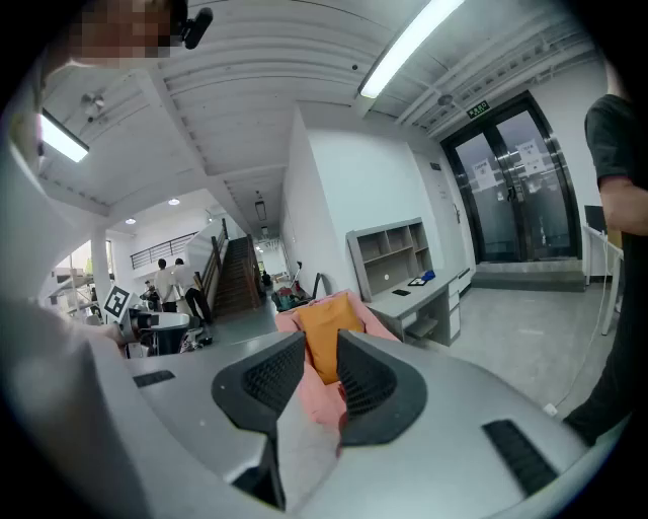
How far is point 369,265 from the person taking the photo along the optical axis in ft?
4.417

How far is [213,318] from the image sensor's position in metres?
3.327

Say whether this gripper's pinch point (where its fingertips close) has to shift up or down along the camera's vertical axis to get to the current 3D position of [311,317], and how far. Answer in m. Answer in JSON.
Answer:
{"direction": "down", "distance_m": 0.346}

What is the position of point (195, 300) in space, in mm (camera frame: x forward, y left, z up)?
(3044, 3117, -1085)

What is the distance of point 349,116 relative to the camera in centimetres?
140.9

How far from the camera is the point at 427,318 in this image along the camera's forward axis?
1294mm

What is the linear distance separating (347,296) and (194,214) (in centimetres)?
556.9

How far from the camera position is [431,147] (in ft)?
6.236

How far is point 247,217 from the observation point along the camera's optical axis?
4172mm

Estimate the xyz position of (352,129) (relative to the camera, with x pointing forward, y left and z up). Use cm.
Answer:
(140.2, -33.8, 142.5)

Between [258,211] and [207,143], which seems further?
[258,211]

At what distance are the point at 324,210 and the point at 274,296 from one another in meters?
2.197

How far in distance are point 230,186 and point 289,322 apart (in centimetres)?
276.8

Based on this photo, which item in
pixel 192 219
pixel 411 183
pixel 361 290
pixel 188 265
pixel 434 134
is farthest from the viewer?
pixel 192 219

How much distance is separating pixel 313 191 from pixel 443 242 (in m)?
1.816

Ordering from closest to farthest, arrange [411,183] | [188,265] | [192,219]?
[411,183], [188,265], [192,219]

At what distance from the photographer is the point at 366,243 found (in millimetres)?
1351

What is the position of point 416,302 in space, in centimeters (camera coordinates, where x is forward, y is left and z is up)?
(92.2, -64.1, -31.4)

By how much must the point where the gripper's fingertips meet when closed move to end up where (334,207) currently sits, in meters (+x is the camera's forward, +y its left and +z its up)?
(1.171, -0.110, 0.477)

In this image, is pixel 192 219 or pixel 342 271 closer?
pixel 342 271

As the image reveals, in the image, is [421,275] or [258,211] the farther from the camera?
[258,211]

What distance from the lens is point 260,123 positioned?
1.385 meters

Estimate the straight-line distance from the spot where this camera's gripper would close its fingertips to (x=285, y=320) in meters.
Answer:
1.001

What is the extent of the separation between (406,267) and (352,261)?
0.646 metres

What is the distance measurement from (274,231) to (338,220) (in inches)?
196.70

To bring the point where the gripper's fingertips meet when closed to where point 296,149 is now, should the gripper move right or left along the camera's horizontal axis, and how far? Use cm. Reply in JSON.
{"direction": "left", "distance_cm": 31.8}

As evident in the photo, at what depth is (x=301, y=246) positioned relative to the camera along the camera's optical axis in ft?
8.929
